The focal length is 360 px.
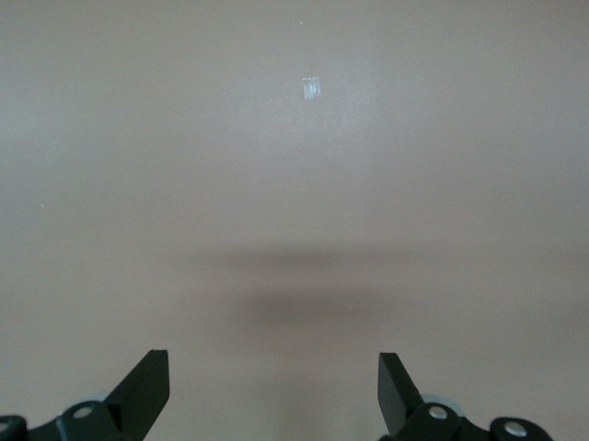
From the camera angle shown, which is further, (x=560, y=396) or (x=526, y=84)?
(x=560, y=396)

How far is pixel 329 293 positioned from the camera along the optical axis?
1.898 ft

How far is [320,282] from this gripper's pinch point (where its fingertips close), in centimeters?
41.6

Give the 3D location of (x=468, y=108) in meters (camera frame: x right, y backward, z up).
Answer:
(0.252, -0.520, 0.170)

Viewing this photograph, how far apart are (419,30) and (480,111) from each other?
0.15m

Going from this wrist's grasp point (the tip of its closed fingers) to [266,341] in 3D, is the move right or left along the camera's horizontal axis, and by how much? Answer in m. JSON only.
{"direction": "left", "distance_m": 0.042}

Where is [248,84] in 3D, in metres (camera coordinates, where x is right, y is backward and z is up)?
(-0.074, -0.532, 0.210)

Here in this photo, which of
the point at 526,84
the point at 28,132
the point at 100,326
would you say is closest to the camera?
the point at 526,84

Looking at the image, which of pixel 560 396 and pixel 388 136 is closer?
pixel 388 136

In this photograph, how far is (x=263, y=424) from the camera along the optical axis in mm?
626

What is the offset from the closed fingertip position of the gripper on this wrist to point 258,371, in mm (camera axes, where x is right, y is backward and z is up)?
(-57, -445, -190)

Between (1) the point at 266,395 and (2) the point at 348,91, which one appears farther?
(1) the point at 266,395

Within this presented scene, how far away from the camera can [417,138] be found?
1.744 feet

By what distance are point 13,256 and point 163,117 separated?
35.7cm

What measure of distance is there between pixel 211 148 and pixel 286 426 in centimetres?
49.4

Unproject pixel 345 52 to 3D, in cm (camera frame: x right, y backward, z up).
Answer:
(7.0, -51.7, 25.0)

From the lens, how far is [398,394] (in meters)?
0.12

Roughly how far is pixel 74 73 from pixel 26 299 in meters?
0.39

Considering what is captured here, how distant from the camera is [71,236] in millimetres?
587

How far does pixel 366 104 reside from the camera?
1.730ft

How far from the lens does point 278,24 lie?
515 mm

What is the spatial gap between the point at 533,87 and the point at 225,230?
1.652 ft

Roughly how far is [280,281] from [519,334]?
39.7 centimetres

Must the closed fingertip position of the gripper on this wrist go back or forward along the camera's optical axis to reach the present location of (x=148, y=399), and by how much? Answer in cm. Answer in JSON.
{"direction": "back", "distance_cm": 3.4}

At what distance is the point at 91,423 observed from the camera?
0.325 feet

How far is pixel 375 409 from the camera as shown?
609mm

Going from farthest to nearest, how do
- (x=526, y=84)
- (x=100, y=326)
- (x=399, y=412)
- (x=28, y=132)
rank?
(x=100, y=326)
(x=28, y=132)
(x=526, y=84)
(x=399, y=412)
